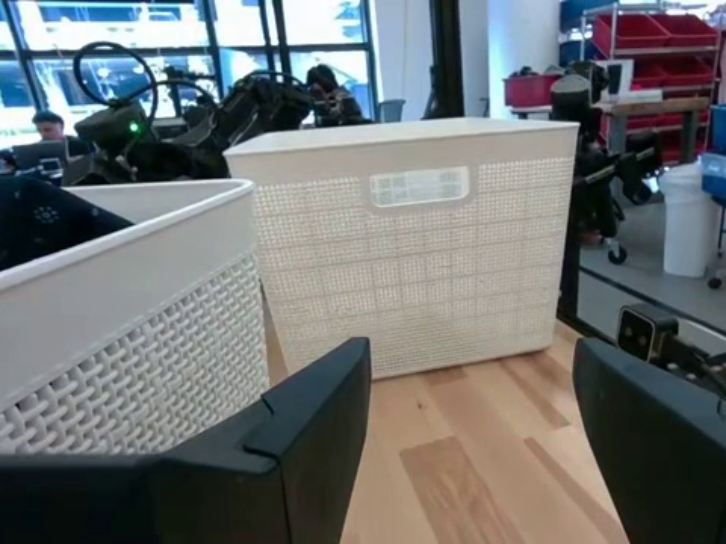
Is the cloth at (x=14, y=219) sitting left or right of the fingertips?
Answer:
Left, as far as I can tell.
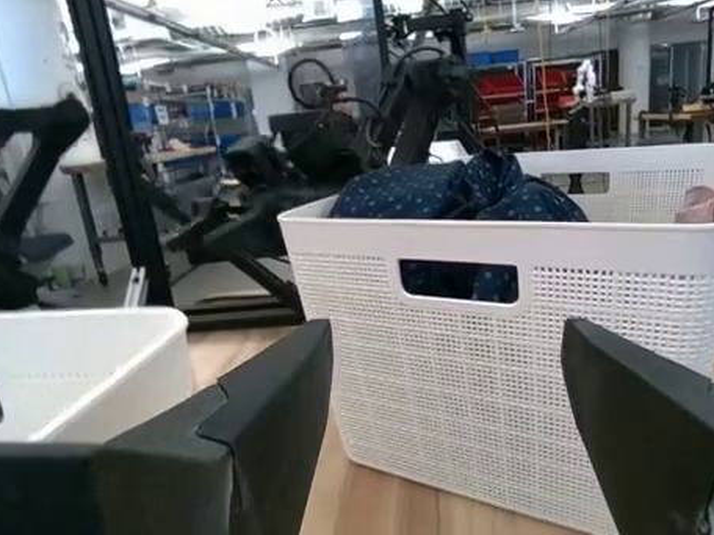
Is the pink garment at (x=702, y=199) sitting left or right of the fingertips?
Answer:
Right, as far as I can tell.
